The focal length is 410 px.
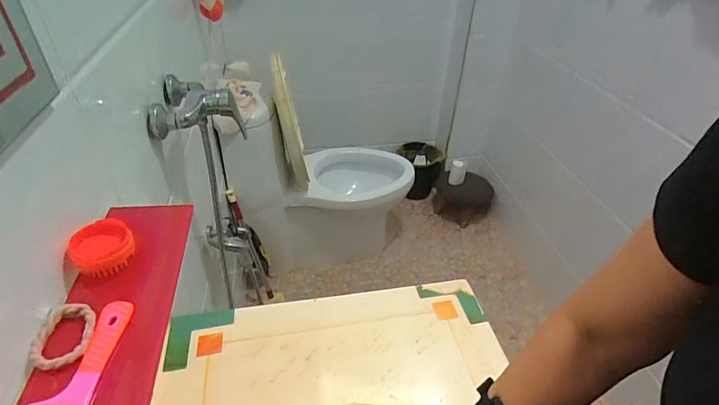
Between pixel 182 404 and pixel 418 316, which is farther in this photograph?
pixel 418 316

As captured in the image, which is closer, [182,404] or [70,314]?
[70,314]

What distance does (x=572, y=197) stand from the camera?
121.3 cm

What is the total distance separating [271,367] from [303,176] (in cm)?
98.2

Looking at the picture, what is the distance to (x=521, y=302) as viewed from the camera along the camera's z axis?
5.349 feet

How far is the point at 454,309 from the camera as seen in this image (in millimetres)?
690

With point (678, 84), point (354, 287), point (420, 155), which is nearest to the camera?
point (678, 84)

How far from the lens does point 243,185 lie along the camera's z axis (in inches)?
54.74

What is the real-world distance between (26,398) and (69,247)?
14.8 centimetres

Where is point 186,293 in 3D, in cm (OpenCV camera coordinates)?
(-50.1, 26.3, 117.7)

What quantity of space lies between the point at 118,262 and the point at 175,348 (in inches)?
10.33

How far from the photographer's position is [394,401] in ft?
1.855

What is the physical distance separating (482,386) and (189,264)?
2.976ft

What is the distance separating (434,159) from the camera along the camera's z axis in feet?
6.609

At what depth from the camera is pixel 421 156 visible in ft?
6.795

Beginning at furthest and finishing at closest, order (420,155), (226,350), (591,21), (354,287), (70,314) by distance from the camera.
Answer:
(420,155) > (354,287) > (591,21) > (226,350) > (70,314)

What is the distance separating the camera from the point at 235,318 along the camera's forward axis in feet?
2.165

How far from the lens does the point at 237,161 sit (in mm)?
1330

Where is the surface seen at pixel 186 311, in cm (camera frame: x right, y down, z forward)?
(-50.7, 32.0, 119.3)

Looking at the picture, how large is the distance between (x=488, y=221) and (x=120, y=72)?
167.8 centimetres

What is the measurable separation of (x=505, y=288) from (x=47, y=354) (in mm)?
1577

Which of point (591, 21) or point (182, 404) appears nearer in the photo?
point (182, 404)

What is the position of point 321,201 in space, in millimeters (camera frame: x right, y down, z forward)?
(-140, -5, 1513)
